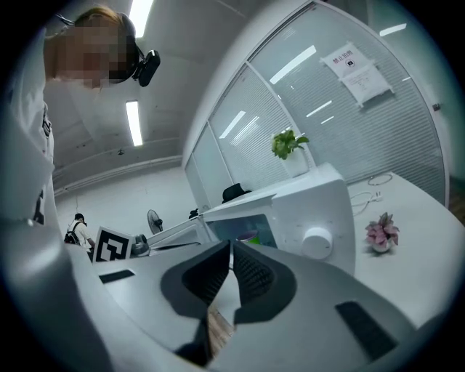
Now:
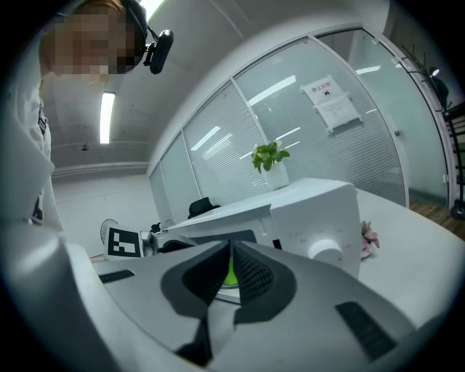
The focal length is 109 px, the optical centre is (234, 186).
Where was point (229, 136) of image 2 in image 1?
[255, 120]
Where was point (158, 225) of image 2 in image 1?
[196, 211]
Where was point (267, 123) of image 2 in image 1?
[292, 102]
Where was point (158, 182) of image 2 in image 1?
[192, 172]
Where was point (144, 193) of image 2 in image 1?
[181, 183]
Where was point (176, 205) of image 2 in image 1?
[211, 192]
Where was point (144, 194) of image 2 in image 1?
[181, 184]
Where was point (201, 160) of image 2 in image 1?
[231, 147]
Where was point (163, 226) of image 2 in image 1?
[200, 211]
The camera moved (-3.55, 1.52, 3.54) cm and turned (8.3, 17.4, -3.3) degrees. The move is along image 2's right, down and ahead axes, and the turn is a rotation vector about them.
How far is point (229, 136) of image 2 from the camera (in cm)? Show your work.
Match in image 1: (255, 120)
Lens distortion: too large to triangulate
Estimated depth ≈ 116.1 cm
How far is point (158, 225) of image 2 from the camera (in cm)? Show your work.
Match in image 1: (196, 211)
Lens distortion: too large to triangulate
Estimated depth ≈ 242.7 cm
